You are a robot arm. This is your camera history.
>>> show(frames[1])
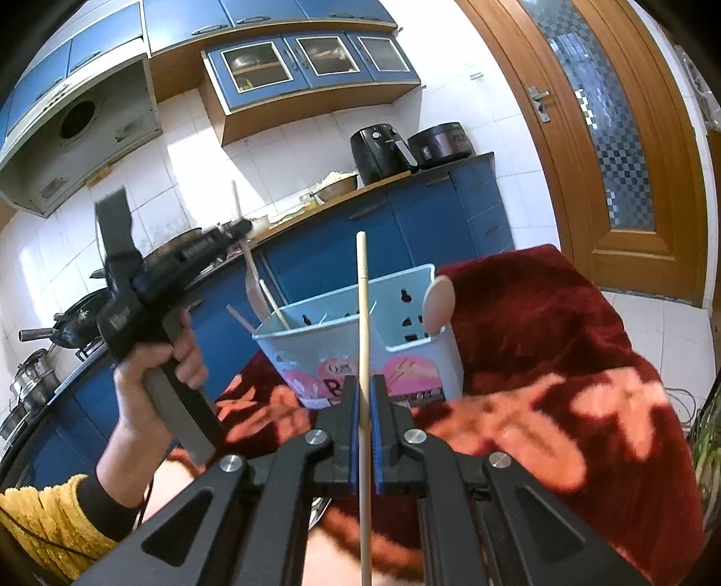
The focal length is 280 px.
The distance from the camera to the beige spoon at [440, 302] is 17.0 centimeters.
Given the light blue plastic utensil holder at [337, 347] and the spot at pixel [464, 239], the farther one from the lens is the spot at pixel [464, 239].
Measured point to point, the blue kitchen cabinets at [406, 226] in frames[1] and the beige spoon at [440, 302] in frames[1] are 85.4 centimeters apart.
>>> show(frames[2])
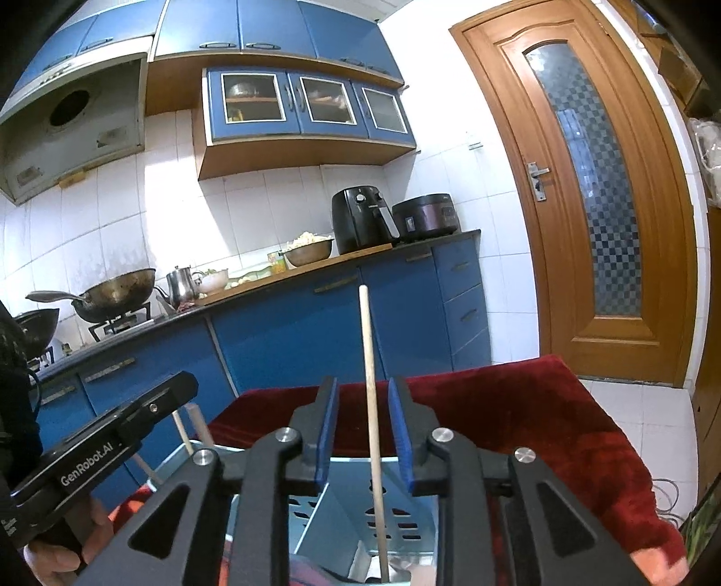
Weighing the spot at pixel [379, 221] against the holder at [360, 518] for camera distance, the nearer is the holder at [360, 518].
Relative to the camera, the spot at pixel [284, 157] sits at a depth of 105.2 centimeters.
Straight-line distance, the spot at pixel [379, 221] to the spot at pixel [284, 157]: 52.2 centimeters.
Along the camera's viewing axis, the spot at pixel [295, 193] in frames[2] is 123.6 centimeters out.
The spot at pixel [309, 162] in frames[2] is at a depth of 120.9 centimeters.
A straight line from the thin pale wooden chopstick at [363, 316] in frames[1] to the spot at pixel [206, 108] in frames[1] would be 143.9 centimeters long.
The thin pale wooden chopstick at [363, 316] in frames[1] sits 13.3 centimeters from the camera.
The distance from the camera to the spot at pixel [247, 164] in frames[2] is 98.9 centimeters.
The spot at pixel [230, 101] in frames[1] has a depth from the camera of 72.5 centimeters.
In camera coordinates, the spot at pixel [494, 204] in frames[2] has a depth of 115.3 centimeters.
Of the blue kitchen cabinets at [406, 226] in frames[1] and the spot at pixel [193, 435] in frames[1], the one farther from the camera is the blue kitchen cabinets at [406, 226] in frames[1].
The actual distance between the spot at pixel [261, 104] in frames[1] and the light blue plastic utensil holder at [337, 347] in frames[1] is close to 108.1 centimeters.
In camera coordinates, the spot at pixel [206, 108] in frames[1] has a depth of 89.1 centimeters.
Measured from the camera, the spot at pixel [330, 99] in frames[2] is 97.9 centimeters away.
